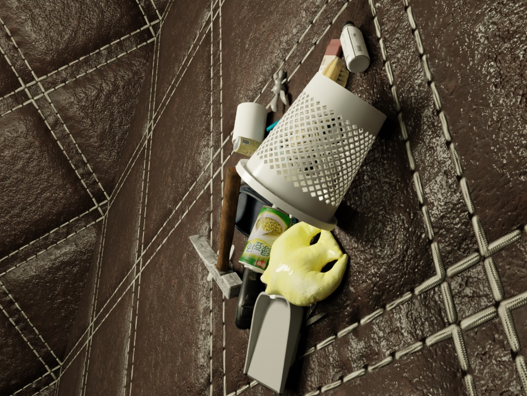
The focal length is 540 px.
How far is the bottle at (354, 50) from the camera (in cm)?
98.3
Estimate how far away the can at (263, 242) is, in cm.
102.3
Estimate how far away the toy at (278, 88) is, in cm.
124.3
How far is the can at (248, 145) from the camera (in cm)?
123.7
